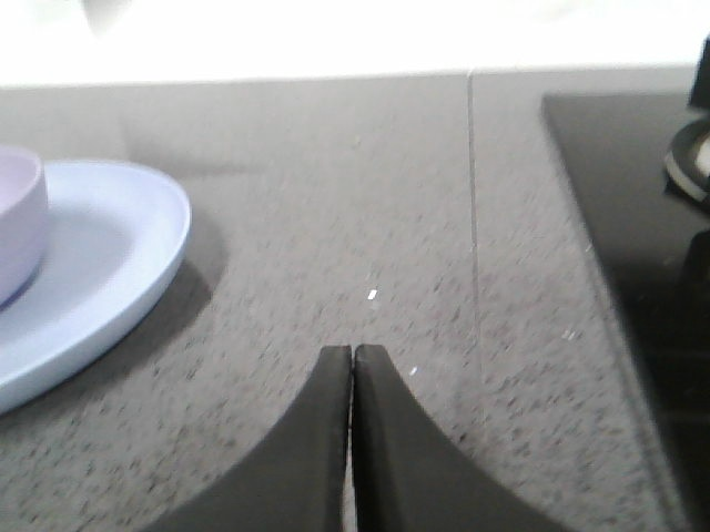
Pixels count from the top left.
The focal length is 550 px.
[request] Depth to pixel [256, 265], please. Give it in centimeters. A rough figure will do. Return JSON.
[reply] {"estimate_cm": 28}
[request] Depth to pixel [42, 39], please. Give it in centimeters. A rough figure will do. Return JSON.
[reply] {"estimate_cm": 63}
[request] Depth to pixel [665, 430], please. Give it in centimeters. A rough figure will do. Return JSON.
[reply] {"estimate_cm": 18}
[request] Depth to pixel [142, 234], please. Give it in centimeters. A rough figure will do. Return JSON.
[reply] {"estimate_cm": 30}
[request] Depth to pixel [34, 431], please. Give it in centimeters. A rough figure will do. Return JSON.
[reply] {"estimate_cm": 20}
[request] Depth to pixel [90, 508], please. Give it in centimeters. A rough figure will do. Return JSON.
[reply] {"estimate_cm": 17}
